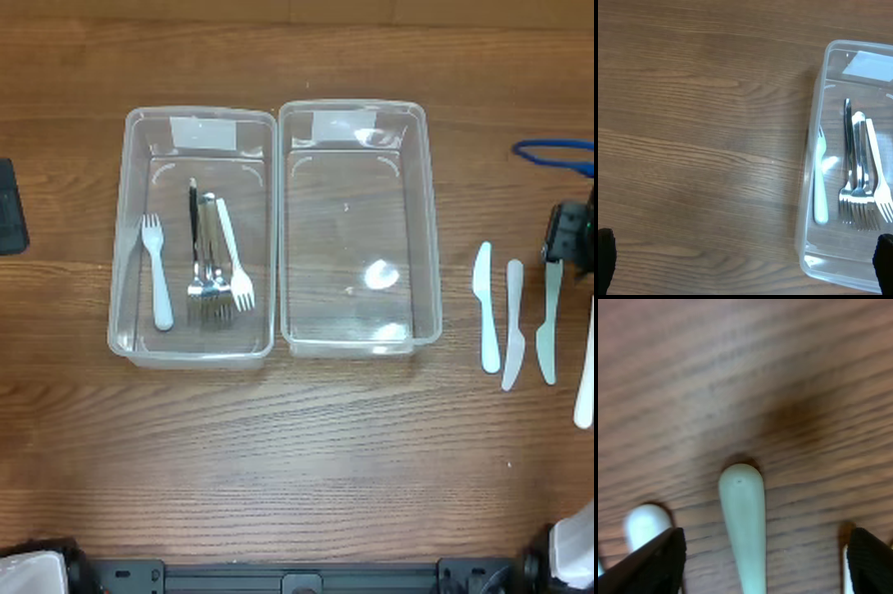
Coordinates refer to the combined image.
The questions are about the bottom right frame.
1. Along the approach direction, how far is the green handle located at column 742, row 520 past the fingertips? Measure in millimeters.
37mm
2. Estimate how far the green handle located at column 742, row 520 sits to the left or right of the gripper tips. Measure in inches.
0.4in left
